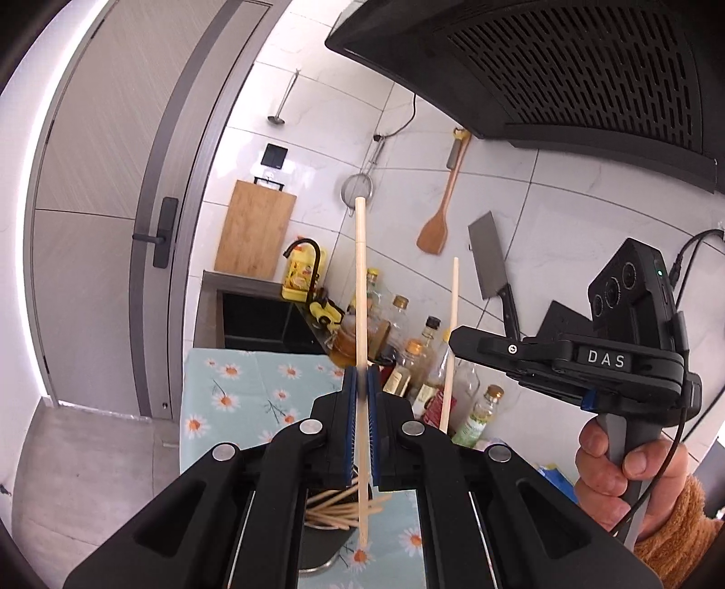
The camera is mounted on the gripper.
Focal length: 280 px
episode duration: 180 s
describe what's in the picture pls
Black gripper jaws hold a pale stick over a daisy-print tablecloth, with bottles, a sink, hanging kitchen tools and a grey door behind, and a hand holding a second gripper marked DAS on the right.
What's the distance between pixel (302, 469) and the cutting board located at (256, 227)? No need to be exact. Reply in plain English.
My estimate is 1.09 m.
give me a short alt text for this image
A gripper holds a wooden chopstick upright in a tiled kitchen, with another handheld gripper on the right.
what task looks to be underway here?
Someone seems to be picking up or sorting wooden chopsticks using handheld grippers.
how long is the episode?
180 s
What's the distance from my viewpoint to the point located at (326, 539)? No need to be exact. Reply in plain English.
0.19 m, roughly.
